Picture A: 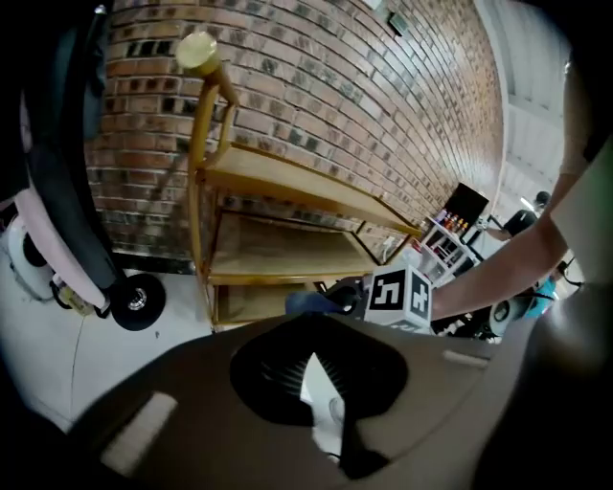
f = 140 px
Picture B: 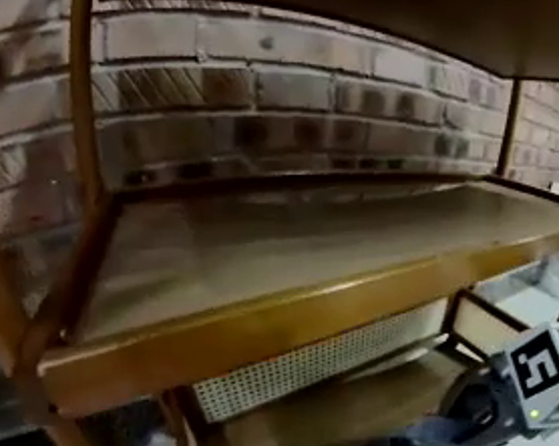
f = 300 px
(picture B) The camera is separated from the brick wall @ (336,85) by 46.1 centimetres.
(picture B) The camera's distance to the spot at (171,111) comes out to 40.1 centimetres.
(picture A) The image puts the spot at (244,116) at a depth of 33.6 centimetres.
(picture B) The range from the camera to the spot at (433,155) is 56.6 centimetres.
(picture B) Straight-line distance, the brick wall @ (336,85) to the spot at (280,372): 48.8 centimetres.
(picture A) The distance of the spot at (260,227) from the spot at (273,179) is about 27.6 centimetres.
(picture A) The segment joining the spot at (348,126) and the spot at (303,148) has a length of 20.3 centimetres.
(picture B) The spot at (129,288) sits 15.5 centimetres from the camera.
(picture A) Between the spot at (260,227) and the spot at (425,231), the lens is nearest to the spot at (260,227).
